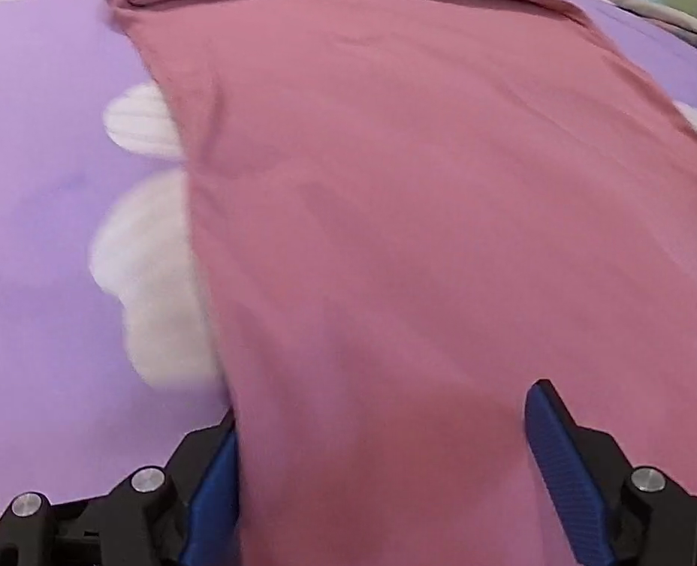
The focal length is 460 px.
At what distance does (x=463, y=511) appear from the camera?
4.12 inches

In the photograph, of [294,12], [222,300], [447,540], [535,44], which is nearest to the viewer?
[447,540]

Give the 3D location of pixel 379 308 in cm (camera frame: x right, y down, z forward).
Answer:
(0.9, 0.8, 13.8)

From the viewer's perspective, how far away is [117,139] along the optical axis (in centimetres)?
16.8

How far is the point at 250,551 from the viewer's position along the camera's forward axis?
9.4 centimetres

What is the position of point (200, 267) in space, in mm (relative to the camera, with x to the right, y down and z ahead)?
(-45, -4, 136)

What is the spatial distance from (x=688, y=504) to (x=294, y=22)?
0.288 metres

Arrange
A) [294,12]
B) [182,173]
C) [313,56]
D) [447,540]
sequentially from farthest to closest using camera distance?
[294,12], [313,56], [182,173], [447,540]

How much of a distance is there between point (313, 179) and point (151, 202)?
0.059 metres

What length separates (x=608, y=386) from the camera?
13.3cm

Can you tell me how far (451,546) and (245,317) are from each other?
8.2 cm

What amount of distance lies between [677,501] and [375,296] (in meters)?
0.101

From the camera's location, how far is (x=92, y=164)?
15.8 centimetres

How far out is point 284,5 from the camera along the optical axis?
0.860ft

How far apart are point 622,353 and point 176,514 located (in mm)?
146

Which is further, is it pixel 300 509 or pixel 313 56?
pixel 313 56

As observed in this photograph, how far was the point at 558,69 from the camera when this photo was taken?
0.279 meters

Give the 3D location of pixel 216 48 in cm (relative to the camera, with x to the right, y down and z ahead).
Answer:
(-7.2, -12.1, 21.3)

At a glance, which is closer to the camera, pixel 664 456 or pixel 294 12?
pixel 664 456

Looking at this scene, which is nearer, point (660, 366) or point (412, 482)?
point (412, 482)

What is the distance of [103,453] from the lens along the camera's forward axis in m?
0.099

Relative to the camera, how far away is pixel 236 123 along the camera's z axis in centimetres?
18.0

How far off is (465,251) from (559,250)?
43 millimetres
